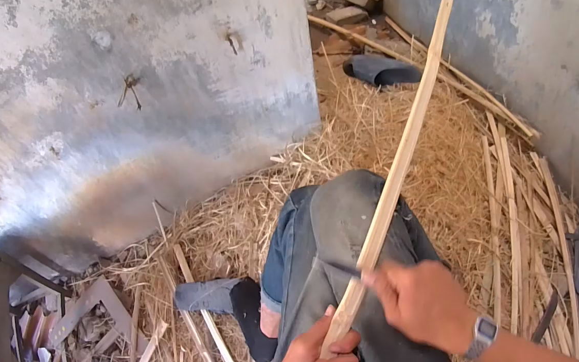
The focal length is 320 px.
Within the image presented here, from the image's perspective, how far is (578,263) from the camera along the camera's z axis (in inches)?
24.98

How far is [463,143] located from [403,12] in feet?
2.784

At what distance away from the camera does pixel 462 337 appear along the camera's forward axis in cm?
28.2

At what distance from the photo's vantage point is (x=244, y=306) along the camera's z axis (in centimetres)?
81.3

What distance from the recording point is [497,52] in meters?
0.894

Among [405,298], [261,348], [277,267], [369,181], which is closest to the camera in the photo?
[405,298]

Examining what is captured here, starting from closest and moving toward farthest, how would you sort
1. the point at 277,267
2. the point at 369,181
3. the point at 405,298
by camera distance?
1. the point at 405,298
2. the point at 369,181
3. the point at 277,267

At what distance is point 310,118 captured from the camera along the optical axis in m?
0.939

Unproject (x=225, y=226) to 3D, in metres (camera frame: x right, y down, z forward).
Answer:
(-0.203, 0.139, 0.984)

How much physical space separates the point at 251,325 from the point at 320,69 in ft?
3.462

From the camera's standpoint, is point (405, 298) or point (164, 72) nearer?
point (405, 298)

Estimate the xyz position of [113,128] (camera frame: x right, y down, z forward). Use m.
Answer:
(-0.441, -0.132, 0.693)

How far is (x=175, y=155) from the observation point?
2.839ft

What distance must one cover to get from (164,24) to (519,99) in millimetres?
1101

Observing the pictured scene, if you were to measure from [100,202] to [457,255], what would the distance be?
106.3 cm

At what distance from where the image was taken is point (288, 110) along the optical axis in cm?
89.2

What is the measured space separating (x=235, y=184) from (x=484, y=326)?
2.788 ft

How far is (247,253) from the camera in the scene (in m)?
0.934

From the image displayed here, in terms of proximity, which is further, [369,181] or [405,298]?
[369,181]

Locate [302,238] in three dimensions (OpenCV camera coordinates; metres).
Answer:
(0.020, 0.094, 0.515)

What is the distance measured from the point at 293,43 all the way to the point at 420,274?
60.8 centimetres

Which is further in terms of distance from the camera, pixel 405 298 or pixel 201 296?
pixel 201 296

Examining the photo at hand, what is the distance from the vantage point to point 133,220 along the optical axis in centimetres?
98.3
